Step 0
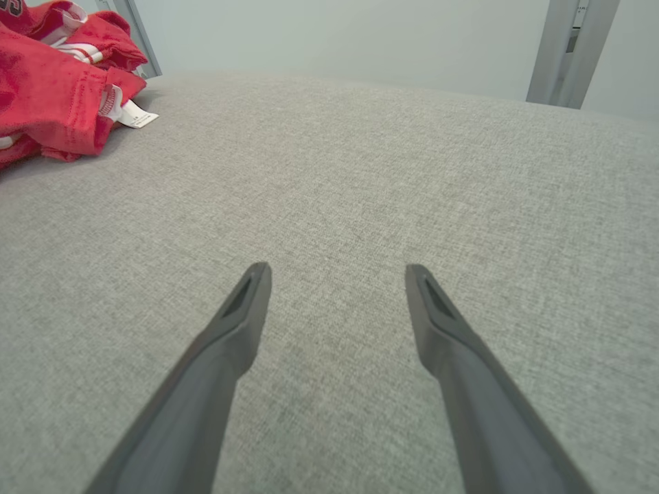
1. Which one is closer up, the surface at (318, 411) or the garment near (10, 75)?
the surface at (318, 411)
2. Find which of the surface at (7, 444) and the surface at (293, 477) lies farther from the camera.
the surface at (7, 444)
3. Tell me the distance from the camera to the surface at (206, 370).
approximately 71 millimetres
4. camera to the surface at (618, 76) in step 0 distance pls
approximately 436 millimetres
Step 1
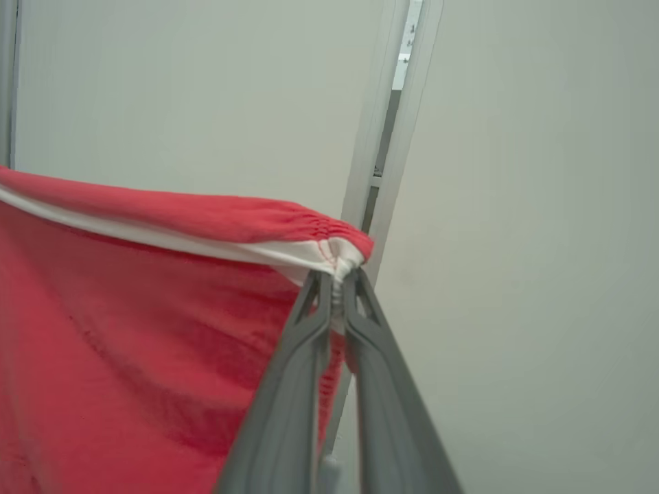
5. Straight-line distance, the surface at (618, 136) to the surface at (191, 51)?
approximately 712 millimetres
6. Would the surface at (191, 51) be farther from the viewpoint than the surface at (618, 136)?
yes
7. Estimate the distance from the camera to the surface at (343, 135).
approximately 566 millimetres
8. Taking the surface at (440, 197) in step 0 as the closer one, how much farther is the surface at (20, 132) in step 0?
approximately 69 millimetres
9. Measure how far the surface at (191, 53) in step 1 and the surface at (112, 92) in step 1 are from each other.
approximately 223 millimetres
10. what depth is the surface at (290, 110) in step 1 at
approximately 591 millimetres
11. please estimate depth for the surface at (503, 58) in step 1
approximately 476 millimetres
